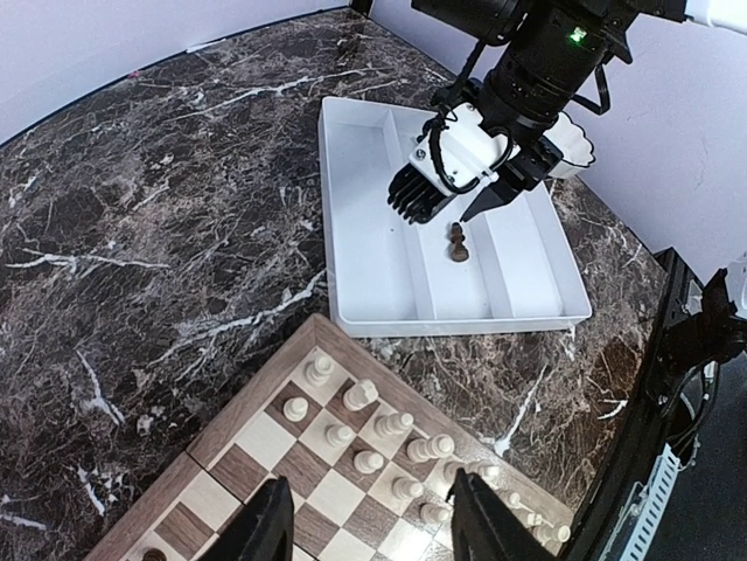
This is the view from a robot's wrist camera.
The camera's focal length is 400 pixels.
what move, relative to the hand itself, reaches the board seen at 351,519
left 1.1 centimetres; down 15.7 centimetres; forward 9.1 centimetres
What's the distance from the claw tips to the pawn seen at 405,487?
17.4 centimetres
How far is it, along the gripper's heading, from the fingertips to the white divided tray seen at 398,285?
26.6 centimetres
does the gripper's pointing line pass within 3 centimetres of the white divided tray
no
